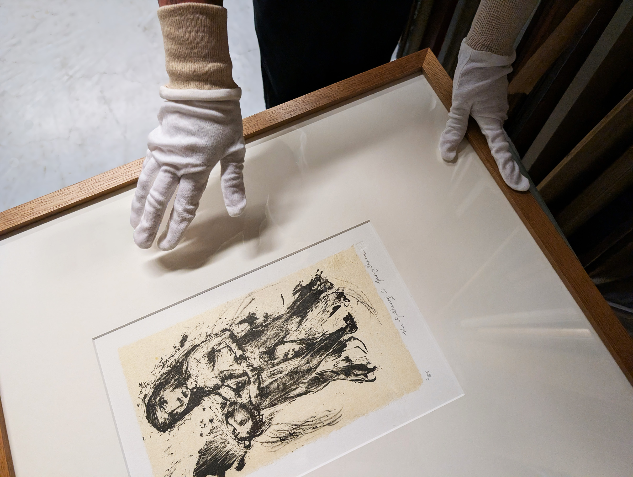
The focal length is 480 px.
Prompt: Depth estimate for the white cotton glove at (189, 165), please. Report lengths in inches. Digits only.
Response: 19.6

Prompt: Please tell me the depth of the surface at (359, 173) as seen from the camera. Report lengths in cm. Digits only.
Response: 55.9

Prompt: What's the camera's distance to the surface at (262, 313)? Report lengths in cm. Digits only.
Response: 49.6

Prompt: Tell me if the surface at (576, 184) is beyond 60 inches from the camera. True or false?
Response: false

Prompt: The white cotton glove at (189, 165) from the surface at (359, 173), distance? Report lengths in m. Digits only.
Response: 0.192

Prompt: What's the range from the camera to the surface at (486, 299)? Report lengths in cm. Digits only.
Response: 50.5

